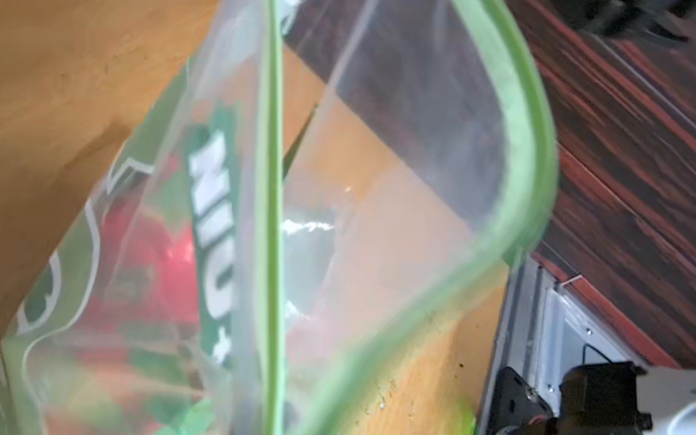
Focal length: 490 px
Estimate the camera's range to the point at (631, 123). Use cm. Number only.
64.5

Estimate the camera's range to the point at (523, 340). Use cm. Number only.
68.2

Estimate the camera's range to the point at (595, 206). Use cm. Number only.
71.8

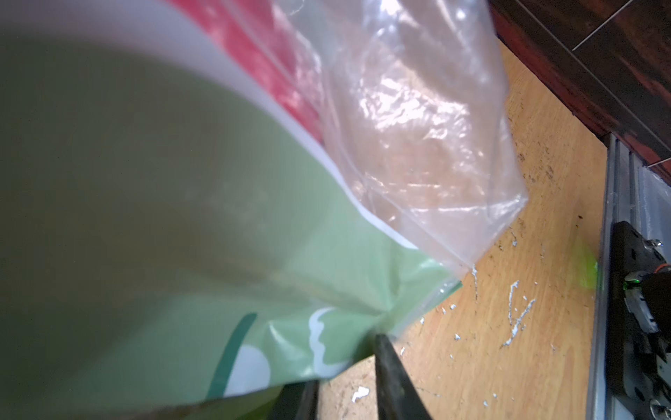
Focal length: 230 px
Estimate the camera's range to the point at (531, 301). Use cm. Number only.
19.8

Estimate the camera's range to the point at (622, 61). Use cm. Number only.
34.9

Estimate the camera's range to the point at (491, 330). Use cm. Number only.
17.3

